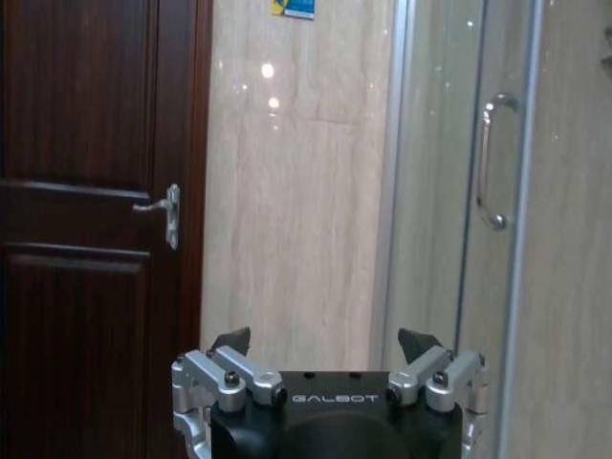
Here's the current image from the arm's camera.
depth at the surface at (48, 194) (cm) = 93
the surface at (58, 48) depth value (cm) = 92
Euclidean the surface at (293, 324)–the surface at (363, 250) (cm) = 27
viewer distance to the surface at (359, 30) (cm) = 90
the surface at (363, 250) depth value (cm) = 94
the surface at (66, 44) depth estimate (cm) = 92
